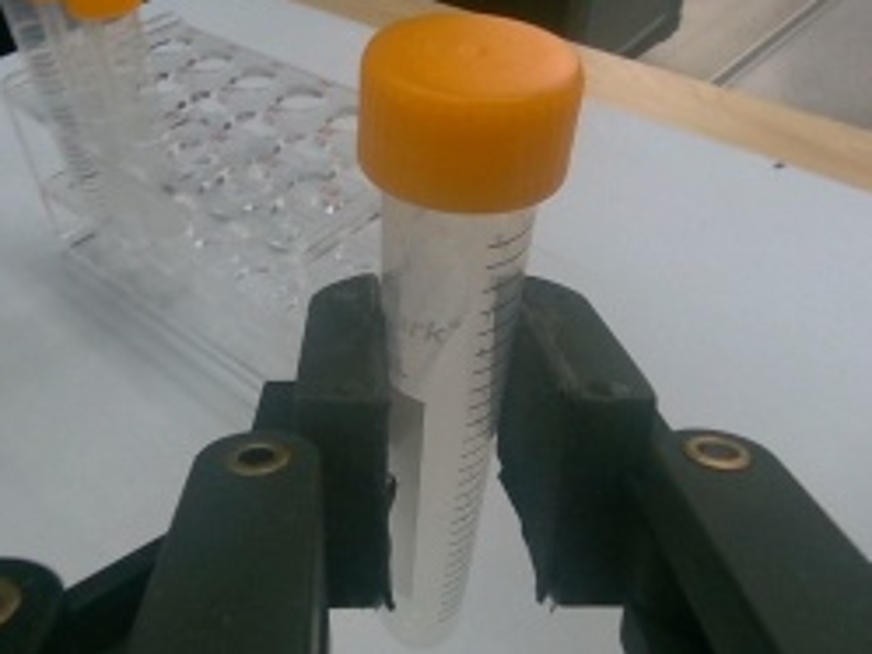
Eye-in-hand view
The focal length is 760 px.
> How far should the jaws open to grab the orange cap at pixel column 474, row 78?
Looks like 0.7 inches.
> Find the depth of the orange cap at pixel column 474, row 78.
2.3 inches or so.
